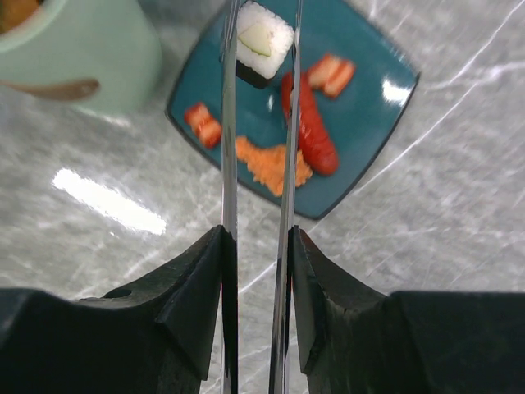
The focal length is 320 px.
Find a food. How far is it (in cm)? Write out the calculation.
Pixel: (203, 123)
Edges: (190, 107), (217, 142)
Size in pixels = sqrt((217 - 190)**2 + (142 - 107)**2) = 44 px
Physical size ~ 3.5 cm
Depth = focal length * physical size / size in pixels = 320 * 3.5 / 44 = 25.5 cm
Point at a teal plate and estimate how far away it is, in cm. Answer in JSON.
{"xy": [359, 119], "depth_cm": 29.6}
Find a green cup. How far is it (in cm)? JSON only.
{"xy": [86, 53], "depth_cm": 17.3}
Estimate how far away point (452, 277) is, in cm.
33.8
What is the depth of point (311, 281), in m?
0.086
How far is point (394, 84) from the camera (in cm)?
29.3
